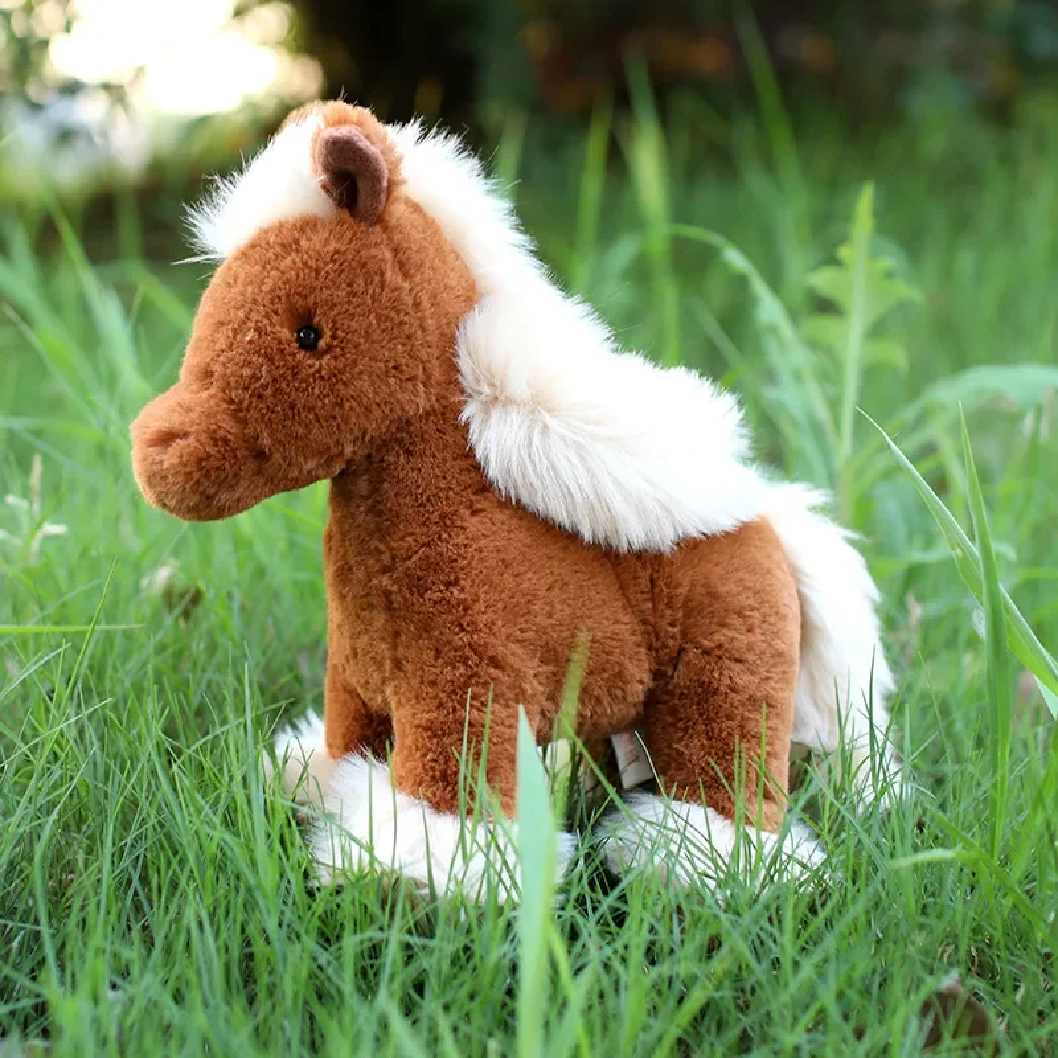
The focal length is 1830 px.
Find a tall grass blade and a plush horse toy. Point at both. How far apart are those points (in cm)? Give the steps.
Tall grass blade: at (993, 655), depth ~ 60.4 cm
Plush horse toy: at (503, 520), depth ~ 61.8 cm
Offset across the image ~ 16.8 cm
Depth offset = 61.8 - 60.4 = 1.4 cm
Total distance = sqrt(offset across the image**2 + depth offset**2) = sqrt(16.8**2 + 1.4**2) = 16.9 cm
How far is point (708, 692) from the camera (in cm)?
63.7
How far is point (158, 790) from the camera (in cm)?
64.6
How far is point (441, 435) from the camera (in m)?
0.619
